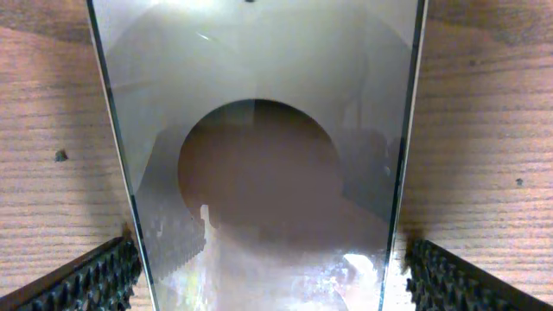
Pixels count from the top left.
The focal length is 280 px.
Operator: Has pixel [122, 105] got more than 4 centimeters of space between it and the camera?
A) Yes
B) No
Robot: A
Operator: What's the z-distance of pixel [325, 180] from the camera?
A) 12.3 centimeters
B) 7.8 centimeters
Robot: B
Operator: Tell me the distance from the camera to pixel [346, 241].
A) 18.4 centimeters
B) 39.6 centimeters
C) 8.6 centimeters
D) 85.0 centimeters
Robot: C
Operator: Estimate depth: pixel [495, 47].
A) 23.5 centimeters
B) 4.0 centimeters
C) 7.2 centimeters
D) 13.0 centimeters
Robot: C
Operator: Estimate depth: pixel [27, 197].
A) 16.4 centimeters
B) 29.9 centimeters
C) 54.6 centimeters
D) 9.0 centimeters
Robot: D
